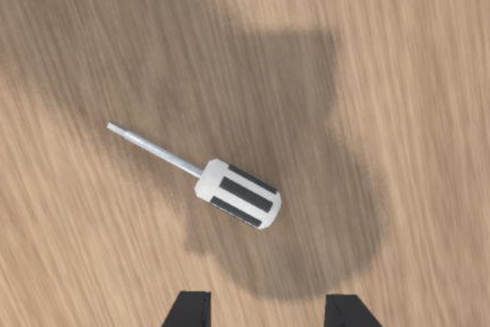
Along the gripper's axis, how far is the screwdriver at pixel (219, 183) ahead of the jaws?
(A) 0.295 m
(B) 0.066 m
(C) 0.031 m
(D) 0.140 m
(B)

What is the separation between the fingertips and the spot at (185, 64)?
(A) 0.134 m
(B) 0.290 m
(A)

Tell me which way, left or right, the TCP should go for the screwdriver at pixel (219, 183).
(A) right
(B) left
(B)

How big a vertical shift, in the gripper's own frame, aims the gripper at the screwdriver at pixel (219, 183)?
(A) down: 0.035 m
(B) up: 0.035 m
(B)

